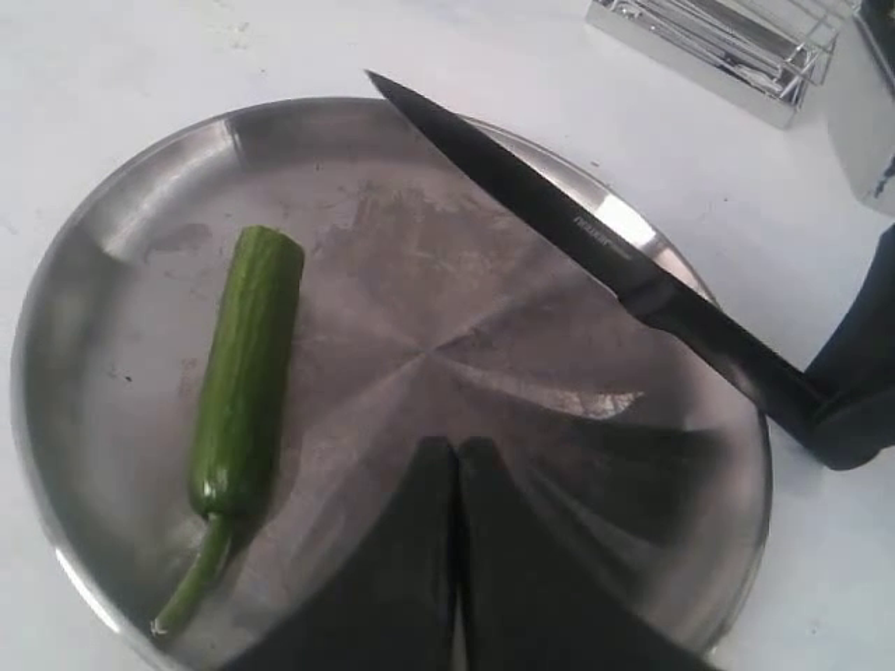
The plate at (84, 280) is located 16.4 cm from the end effector's fingertips.
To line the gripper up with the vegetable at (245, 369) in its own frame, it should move 6.3 cm to the left and 2.0 cm down.
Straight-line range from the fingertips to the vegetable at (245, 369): 11.0 cm.
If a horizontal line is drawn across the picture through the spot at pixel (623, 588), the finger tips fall above it.
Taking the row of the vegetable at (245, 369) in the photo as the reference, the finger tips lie below it.
